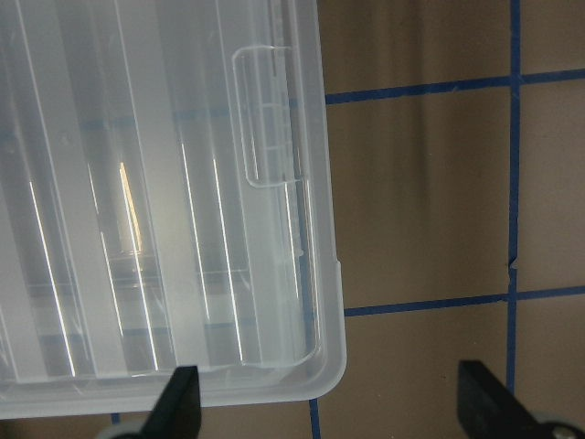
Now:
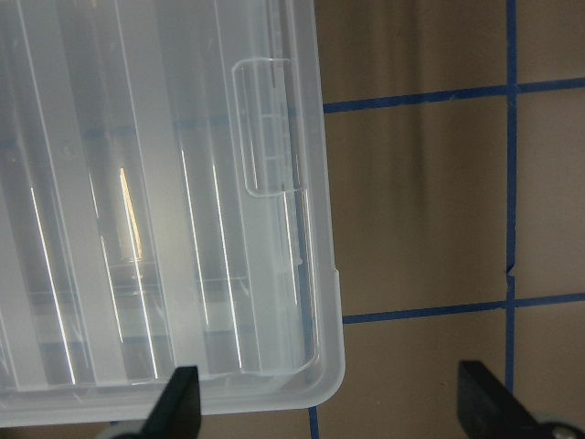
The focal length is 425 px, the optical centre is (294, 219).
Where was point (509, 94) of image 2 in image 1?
[512, 85]
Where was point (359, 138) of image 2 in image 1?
[361, 130]
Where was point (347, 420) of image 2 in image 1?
[348, 412]
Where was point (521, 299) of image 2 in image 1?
[523, 292]
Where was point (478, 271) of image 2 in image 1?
[480, 263]
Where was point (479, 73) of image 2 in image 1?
[482, 64]
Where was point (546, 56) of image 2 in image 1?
[550, 46]
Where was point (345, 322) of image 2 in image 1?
[347, 314]
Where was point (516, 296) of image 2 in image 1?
[518, 289]
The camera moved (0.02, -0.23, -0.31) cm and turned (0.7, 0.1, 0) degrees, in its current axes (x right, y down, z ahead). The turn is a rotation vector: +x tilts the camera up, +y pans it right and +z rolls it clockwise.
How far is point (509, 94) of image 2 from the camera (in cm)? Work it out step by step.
Same point in image 1: (512, 85)
Lens distortion: small
Without the rotation = (512, 85) rotated by (-0.7, -0.1, 0) degrees = (510, 91)
Disparity in y = 91 − 94 = -3 px, too small to triangulate
Depth ≈ 45.0 cm
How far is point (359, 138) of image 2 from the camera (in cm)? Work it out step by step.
Same point in image 1: (361, 130)
Lens distortion: small
Without the rotation = (361, 130) rotated by (-0.7, -0.1, 0) degrees = (360, 135)
Disparity in y = 135 − 138 = -3 px, too small to triangulate
Depth ≈ 46.1 cm
